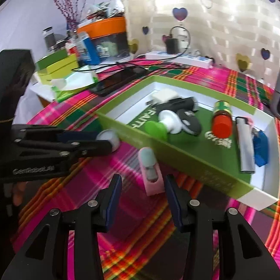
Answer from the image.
* **deeper object, the box wall at (164, 151) vs the cap at (113, 138):** the cap
* **deeper object, the spot at (124, 248) vs the silver lighter at (244, 146):** the silver lighter at (244, 146)
* **deeper object, the spot at (239, 124) vs the spot at (161, 102):** the spot at (161, 102)
* **deeper object, the spot at (77, 204) vs the spot at (204, 124):** the spot at (204, 124)
* **real distance the silver lighter at (244, 146) to the spot at (124, 248):** 17.2 centimeters
* **the spot at (142, 200) distance from viewpoint:** 12.2 centimeters
